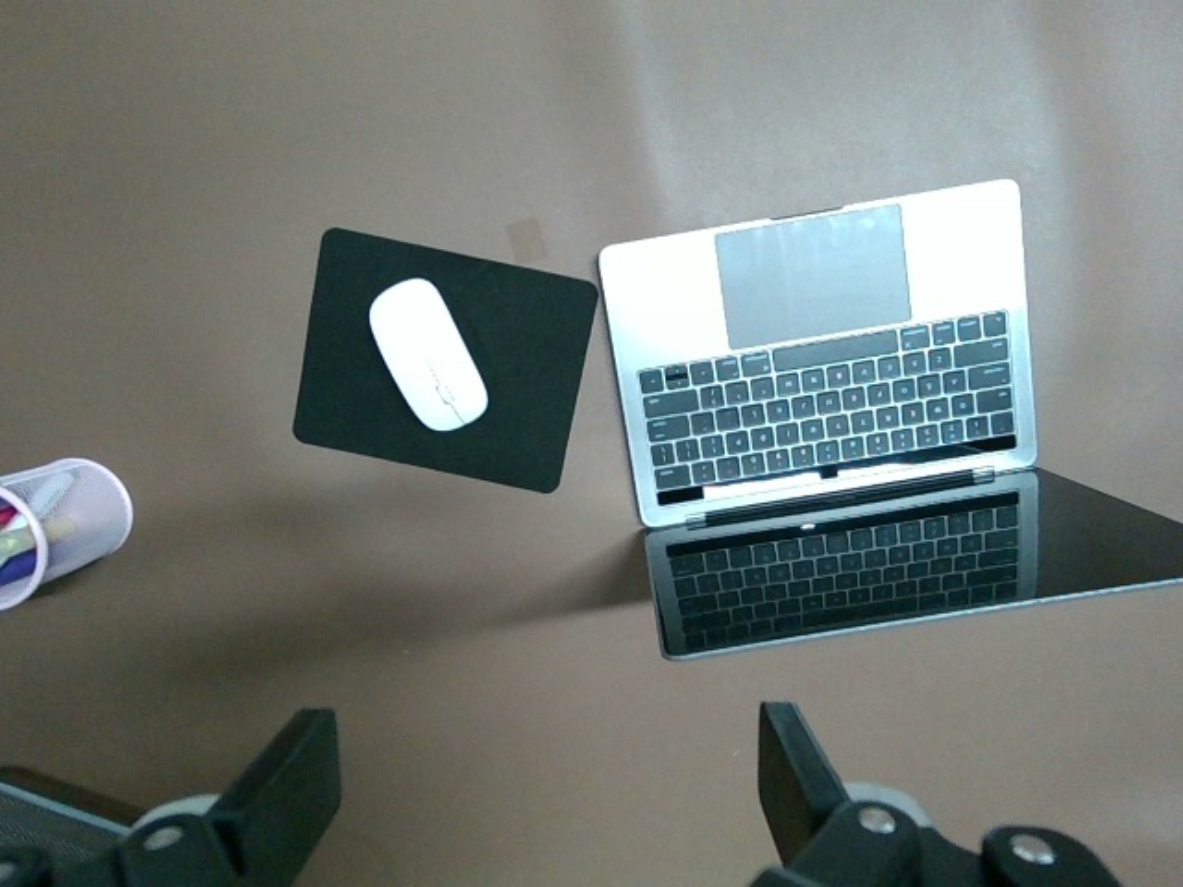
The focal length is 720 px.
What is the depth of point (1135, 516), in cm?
41.6
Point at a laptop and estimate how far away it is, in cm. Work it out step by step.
Location: (832, 359)
Edge pixels: (621, 392), (1026, 326)
Apparent size = √((1026 − 621)² + (392 − 326)²) = 410 px
Real size ≈ 29.8 cm
Depth = focal length × real size ÷ apparent size = 720 × 29.8 ÷ 410 = 52.3 cm
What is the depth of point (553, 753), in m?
0.58
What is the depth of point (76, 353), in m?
0.54
